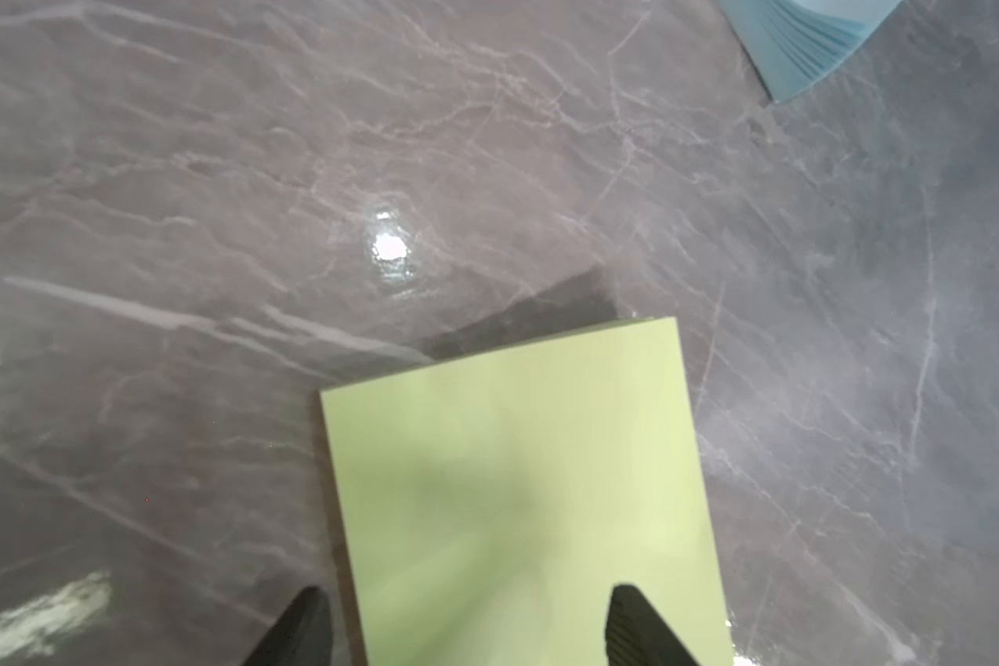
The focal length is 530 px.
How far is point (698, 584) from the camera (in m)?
0.119
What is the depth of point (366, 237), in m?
0.112
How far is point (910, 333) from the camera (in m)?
0.178
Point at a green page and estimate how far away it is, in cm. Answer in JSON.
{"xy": [517, 460], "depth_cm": 11.0}
